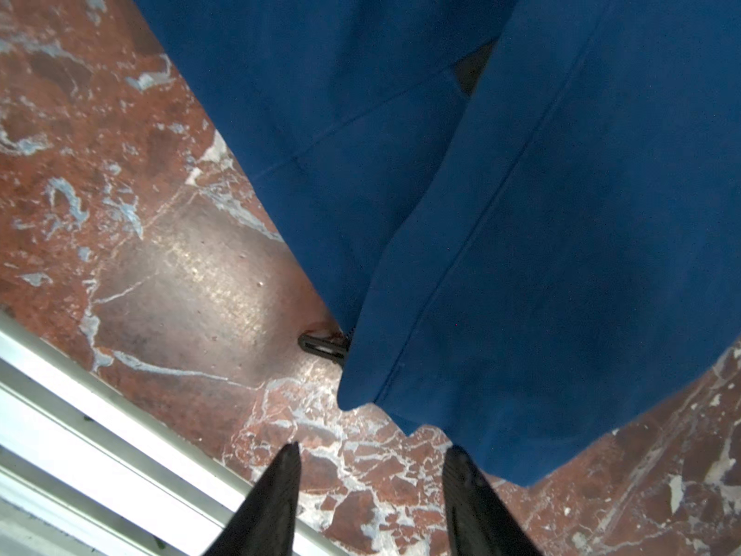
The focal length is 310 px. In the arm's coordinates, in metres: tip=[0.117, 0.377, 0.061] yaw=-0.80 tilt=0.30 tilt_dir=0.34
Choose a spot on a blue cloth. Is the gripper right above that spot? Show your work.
Blue cloth: pixel (550, 236)
Spot straight below the gripper: (353, 390)
Gap right in the picture ≈ 0.080 m
Gap up in the picture ≈ 0.059 m
Picture right, in the arm's axes = (cos(yaw), sin(yaw)) = (cos(-0.80), sin(-0.80)) = (0.697, -0.717)
Picture up, in the arm's axes = (-sin(yaw), cos(yaw)) = (0.717, 0.697)
Move = gap right * picture right + gap up * picture up = 0.080 * (0.697, -0.717) + 0.059 * (0.717, 0.697) = (0.098, -0.016) m
New position = tip + move = (0.117, 0.377) + (0.098, -0.016) = (0.215, 0.361) m
Length of the move = sqrt(0.098^2 + (-0.016)^2) = 0.099 m
Lined up (within 0.02 m)? 0.099 >= 0.02, so no
